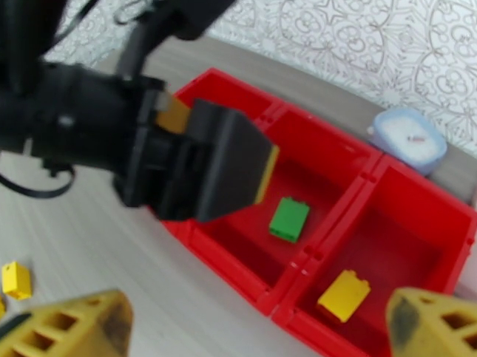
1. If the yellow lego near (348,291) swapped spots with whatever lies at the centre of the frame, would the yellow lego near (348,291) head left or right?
left
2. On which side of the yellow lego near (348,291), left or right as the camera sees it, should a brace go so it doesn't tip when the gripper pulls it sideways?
left
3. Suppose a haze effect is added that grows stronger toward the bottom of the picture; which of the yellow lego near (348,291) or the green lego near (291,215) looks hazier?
the yellow lego
